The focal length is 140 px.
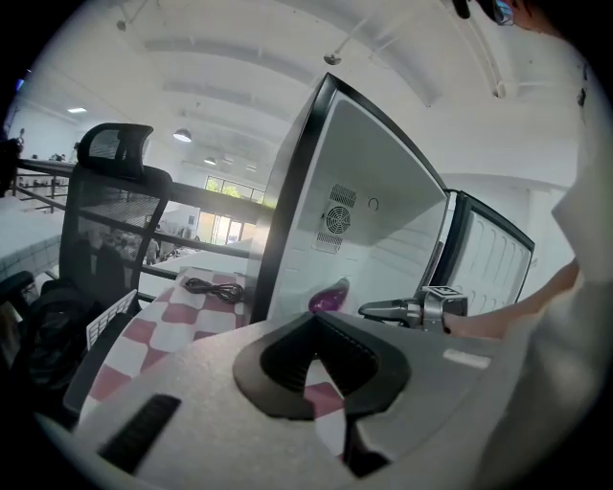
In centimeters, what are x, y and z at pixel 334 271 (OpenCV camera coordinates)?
(8.8, 9.5, 48.9)

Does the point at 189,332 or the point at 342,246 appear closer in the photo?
the point at 189,332

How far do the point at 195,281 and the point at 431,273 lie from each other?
688 millimetres

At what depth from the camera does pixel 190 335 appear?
0.23 m

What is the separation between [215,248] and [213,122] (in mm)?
2540

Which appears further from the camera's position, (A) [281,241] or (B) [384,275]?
(B) [384,275]

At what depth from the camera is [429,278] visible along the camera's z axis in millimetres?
319

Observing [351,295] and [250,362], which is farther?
[351,295]

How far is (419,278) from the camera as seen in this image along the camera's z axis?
0.34 meters

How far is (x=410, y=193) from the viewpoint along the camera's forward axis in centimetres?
35.9

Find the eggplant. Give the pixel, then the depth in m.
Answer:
(329, 297), 0.235 m

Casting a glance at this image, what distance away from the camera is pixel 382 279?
0.45m

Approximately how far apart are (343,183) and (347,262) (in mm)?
267

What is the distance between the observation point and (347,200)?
0.43 meters

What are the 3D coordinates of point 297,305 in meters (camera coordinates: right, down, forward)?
(-0.034, 0.178, 0.396)

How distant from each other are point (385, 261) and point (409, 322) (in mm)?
286

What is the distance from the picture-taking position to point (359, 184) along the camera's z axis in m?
0.41

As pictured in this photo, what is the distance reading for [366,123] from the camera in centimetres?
17.6
